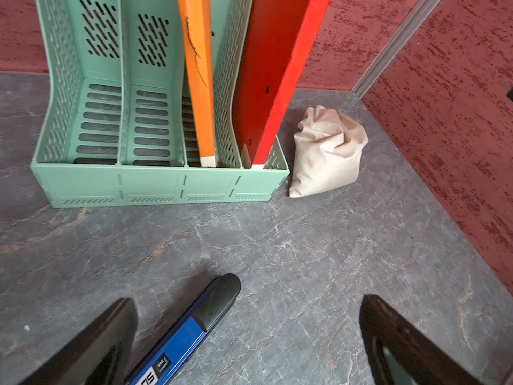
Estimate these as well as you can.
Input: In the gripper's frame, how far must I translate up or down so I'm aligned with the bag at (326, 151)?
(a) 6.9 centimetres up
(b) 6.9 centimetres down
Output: b
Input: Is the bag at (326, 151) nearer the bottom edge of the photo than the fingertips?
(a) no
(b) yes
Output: a
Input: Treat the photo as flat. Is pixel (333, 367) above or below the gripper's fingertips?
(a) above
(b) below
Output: b
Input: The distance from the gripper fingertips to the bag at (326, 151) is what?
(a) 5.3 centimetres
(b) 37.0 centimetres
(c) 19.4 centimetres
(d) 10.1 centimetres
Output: b
